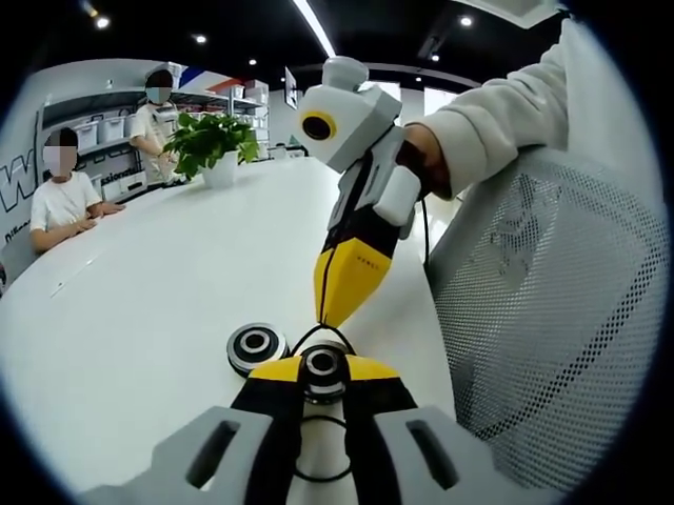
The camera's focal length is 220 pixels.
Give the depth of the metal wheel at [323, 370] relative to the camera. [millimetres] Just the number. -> 118
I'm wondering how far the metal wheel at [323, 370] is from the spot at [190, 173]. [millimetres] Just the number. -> 795
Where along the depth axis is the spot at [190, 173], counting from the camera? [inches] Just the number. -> 24.6
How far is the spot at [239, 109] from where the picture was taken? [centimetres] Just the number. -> 322.7
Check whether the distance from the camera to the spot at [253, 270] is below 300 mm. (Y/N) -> Y.
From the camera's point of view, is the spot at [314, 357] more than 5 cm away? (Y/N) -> Y.
